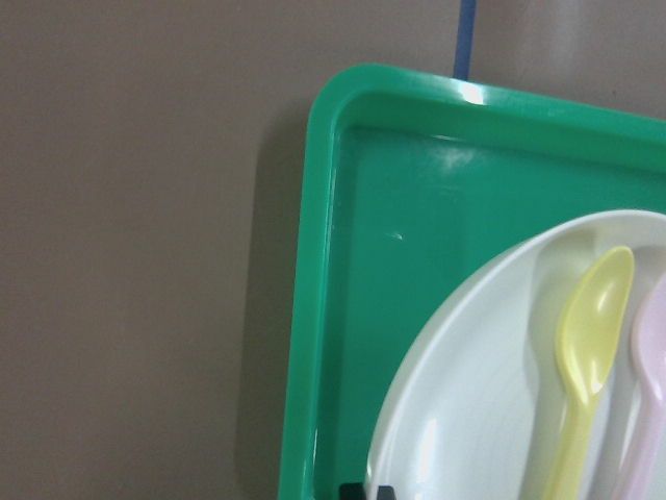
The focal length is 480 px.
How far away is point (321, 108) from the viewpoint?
240mm

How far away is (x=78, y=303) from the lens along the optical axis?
238mm

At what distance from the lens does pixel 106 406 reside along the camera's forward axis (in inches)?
9.56

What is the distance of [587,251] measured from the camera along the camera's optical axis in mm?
185

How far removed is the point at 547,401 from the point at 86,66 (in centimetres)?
25.9

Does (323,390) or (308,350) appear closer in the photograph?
(308,350)

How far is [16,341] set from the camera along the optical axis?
0.756ft

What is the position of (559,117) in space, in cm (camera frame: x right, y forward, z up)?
(12.8, 27.4, 7.7)

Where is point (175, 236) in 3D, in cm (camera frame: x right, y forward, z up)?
(-8.2, 25.0, 0.8)

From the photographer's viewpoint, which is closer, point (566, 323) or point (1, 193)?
point (566, 323)

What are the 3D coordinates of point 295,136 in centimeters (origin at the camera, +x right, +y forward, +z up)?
(-2.1, 26.7, 6.4)

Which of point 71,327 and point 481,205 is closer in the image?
point 71,327

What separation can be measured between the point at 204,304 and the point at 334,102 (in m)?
0.124

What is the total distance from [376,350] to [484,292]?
0.408 feet

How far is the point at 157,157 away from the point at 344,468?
7.89 inches

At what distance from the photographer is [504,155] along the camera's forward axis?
304mm

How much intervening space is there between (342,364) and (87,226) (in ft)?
0.501

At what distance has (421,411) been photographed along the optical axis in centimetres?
16.8

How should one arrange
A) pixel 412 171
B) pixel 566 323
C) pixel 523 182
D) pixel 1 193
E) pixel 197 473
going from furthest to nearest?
pixel 523 182, pixel 412 171, pixel 197 473, pixel 1 193, pixel 566 323

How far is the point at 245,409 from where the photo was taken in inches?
10.34

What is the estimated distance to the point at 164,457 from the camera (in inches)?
9.91

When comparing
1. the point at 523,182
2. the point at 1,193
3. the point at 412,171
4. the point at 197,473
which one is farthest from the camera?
the point at 523,182

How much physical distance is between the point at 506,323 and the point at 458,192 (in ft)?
0.436
